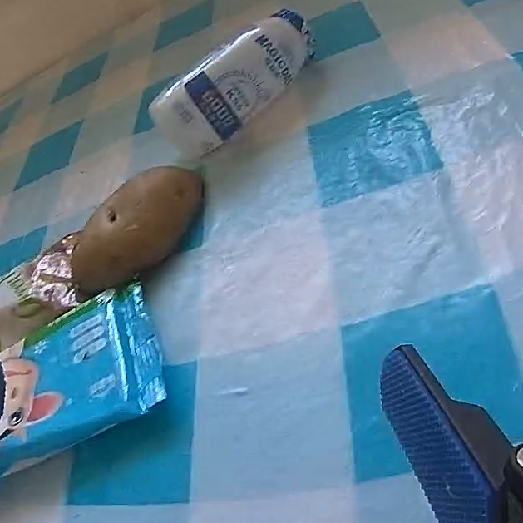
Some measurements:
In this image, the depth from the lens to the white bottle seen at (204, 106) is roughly 25 centimetres.
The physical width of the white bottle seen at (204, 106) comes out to 4 centimetres.
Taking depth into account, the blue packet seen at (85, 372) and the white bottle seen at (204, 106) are 14 centimetres apart.
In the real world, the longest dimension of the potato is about 8 centimetres.
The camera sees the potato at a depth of 23 centimetres.
